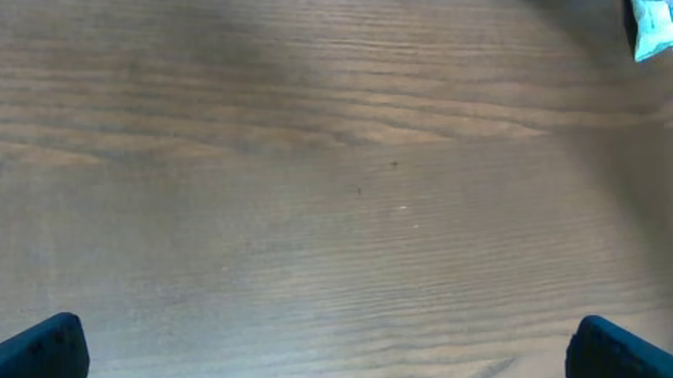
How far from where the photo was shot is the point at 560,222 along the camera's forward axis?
43.9 cm

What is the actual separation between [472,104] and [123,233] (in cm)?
30.3

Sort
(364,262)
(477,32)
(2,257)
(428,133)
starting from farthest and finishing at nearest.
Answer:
(477,32), (428,133), (364,262), (2,257)

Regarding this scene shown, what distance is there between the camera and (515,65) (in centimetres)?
46.2

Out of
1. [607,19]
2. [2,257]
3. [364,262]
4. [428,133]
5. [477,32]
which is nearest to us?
[2,257]

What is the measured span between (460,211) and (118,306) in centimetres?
26.6

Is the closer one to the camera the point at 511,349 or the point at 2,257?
the point at 2,257

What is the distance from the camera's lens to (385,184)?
398 mm

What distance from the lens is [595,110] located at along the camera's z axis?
18.80 inches

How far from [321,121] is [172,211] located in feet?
0.435

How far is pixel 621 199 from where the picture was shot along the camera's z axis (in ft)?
1.521

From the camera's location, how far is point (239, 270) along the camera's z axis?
35.3 cm

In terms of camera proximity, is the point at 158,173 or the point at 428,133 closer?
the point at 158,173

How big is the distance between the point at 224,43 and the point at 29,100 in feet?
0.472

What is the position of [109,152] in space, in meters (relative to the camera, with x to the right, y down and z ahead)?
(-0.159, -0.026, 0.344)

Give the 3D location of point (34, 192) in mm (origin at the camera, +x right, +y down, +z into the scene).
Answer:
(-201, 2, 325)

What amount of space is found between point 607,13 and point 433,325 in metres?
0.376

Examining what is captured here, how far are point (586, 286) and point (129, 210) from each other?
37.4 centimetres

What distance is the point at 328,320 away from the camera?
1.194 feet

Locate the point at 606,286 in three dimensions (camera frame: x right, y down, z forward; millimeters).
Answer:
(234, 85, 438)

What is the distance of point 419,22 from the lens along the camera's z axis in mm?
441

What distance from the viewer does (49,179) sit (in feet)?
1.079

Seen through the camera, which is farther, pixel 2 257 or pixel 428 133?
pixel 428 133
